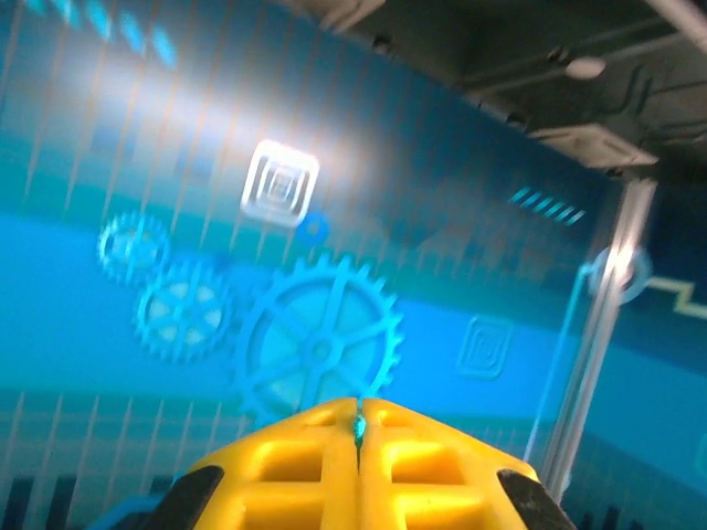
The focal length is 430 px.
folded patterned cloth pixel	No folded patterned cloth in this image
d(the back wall at (320,348), the point at (682,462))	66.5 cm
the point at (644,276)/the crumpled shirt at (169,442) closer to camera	Not in frame
